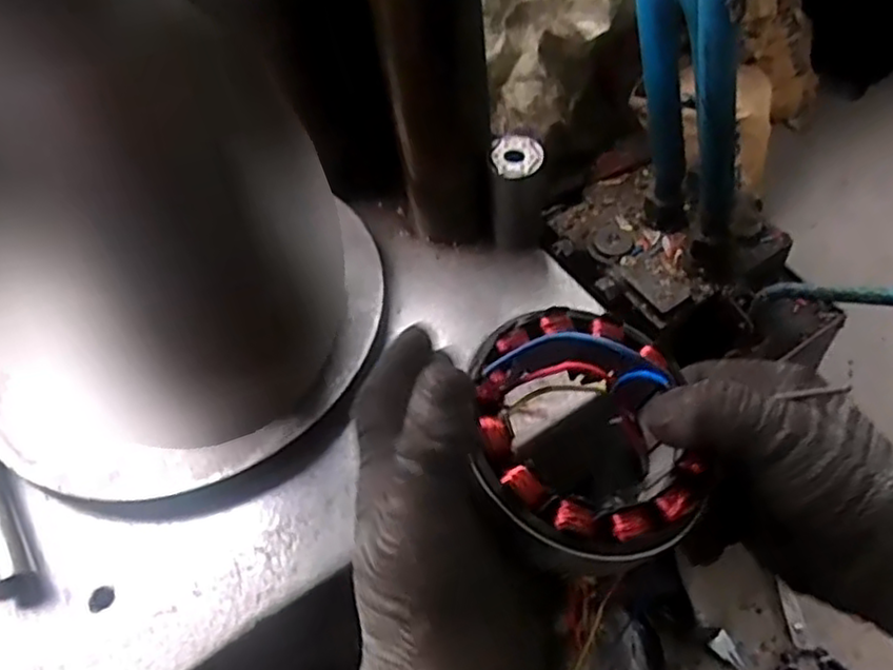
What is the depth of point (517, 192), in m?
0.494
